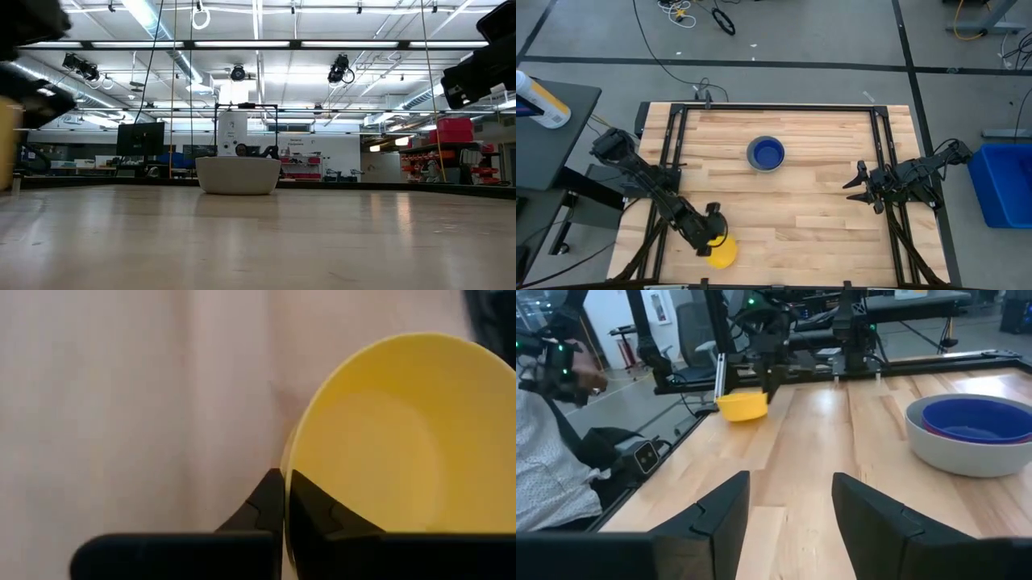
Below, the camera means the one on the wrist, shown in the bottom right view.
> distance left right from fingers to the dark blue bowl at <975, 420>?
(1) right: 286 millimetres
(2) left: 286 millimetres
1
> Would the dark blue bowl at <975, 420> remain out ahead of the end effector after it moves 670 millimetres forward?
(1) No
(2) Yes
1
